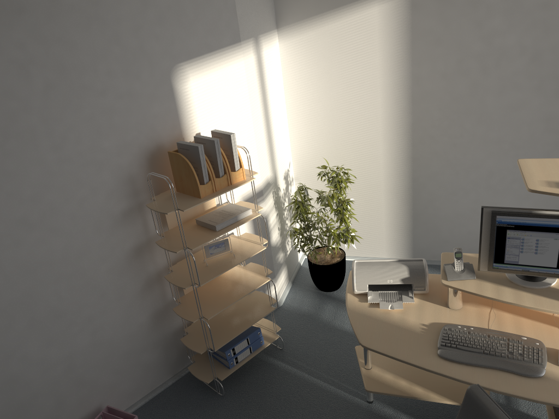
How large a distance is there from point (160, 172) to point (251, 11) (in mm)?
1353

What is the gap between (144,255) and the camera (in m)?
3.06

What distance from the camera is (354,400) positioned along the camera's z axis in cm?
308

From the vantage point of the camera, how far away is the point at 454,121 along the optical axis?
3.83 m

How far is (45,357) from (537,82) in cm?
375

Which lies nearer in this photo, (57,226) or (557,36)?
(57,226)

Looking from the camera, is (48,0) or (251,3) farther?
(251,3)

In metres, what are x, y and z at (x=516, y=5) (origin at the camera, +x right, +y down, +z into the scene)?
(1.65, -1.43, 3.38)

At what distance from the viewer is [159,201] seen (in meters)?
2.87

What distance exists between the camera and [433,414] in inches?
115

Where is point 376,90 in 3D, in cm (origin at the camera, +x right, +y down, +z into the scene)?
(78, -96, 391)

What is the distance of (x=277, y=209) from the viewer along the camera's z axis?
4.02 m

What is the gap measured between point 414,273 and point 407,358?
1.89 ft

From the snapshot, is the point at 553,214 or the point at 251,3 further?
the point at 251,3

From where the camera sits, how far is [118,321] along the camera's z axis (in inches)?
119

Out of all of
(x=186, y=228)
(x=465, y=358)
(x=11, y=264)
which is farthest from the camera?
(x=186, y=228)

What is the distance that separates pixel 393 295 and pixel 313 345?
1025 mm

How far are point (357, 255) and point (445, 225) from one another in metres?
0.86

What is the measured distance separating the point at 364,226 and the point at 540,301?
2170mm

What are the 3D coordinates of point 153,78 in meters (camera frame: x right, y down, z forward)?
(-0.74, -0.77, 2.85)

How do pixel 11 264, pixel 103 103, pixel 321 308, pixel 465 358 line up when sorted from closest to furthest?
pixel 465 358
pixel 11 264
pixel 103 103
pixel 321 308

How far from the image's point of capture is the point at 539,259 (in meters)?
2.43

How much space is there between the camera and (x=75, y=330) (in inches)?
111
